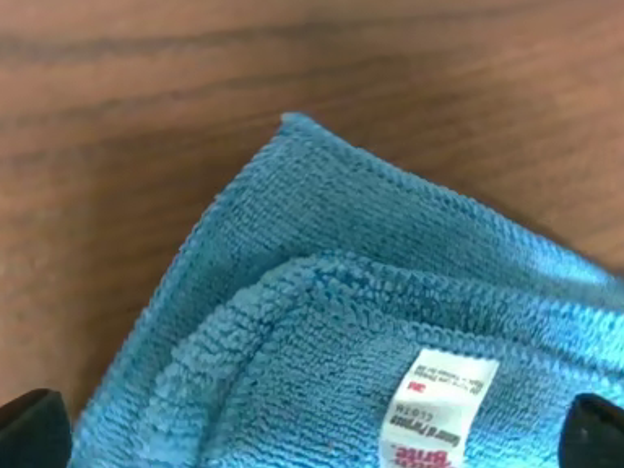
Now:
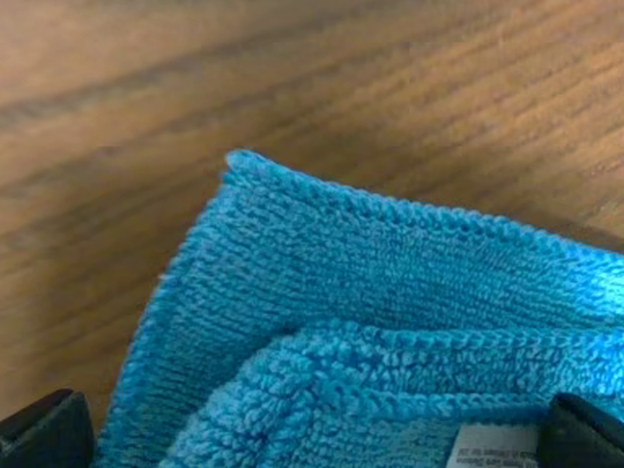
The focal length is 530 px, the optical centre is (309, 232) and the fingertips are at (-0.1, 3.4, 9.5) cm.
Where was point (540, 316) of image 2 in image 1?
[488, 278]
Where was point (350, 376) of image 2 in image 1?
[342, 289]
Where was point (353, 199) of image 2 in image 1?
[373, 163]
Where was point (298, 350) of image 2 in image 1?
[308, 266]
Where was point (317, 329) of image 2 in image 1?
[325, 255]
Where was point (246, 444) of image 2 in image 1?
[258, 328]
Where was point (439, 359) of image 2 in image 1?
[412, 291]
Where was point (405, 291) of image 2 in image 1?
[393, 242]
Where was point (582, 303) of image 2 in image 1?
[521, 272]
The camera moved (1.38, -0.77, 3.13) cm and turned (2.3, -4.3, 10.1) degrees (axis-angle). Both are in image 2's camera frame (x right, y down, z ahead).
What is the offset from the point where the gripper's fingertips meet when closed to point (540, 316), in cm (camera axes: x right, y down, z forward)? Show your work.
Match in image 1: (488, 278)
Lens distortion: small
Without the rotation = (488, 278) rotated by (-2.3, 4.3, -10.1) degrees = (541, 264)
Disparity in y = 264 - 316 = -52 px
Pixels from centre = 264 - 232 = 32 px
Depth = (focal length · move down - pixels from centre · move ahead) / disparity = (530 · (-0.77) - 32 · 3.13) / (-52) = (-408.1 - 100.16) / (-52) = -508.26 / (-52) = 9.8 cm
Right of the camera = (x - centre x) · depth / focal length = (540 - 309) · 9.8 / 530 = 4.3 cm
Down from the camera = (y - centre y) · depth / focal length = (316 - 232) · 9.8 / 530 = 1.6 cm
Offset = (right, down, depth) - fingertips = (4.3, 1.6, 9.8) - (-0.1, 3.4, 9.5) = (4.4, -1.8, 0.3) cm
Would closing now pinch that exact spot? maybe
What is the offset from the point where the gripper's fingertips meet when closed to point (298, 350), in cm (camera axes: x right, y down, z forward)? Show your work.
Match in image 1: (308, 266)
Lens distortion: small
Without the rotation = (308, 266) rotated by (-2.3, 4.3, -10.1) degrees = (356, 284)
Disparity in y = 284 - 350 = -66 px
Pixels from centre = 284 - 232 = 52 px
Depth = (focal length · move down - pixels from centre · move ahead) / disparity = (530 · (-0.77) - 52 · 3.13) / (-66) = (-408.1 - 162.76) / (-66) = -570.86 / (-66) = 8.6 cm
Right of the camera = (x - centre x) · depth / focal length = (298 - 309) · 8.6 / 530 = -0.2 cm
Down from the camera = (y - centre y) · depth / focal length = (350 - 232) · 8.6 / 530 = 1.9 cm
Offset = (right, down, depth) - fingertips = (-0.2, 1.9, 8.6) - (-0.1, 3.4, 9.5) = (-0.1, -1.5, -0.9) cm
Would closing now pinch that exact spot? maybe
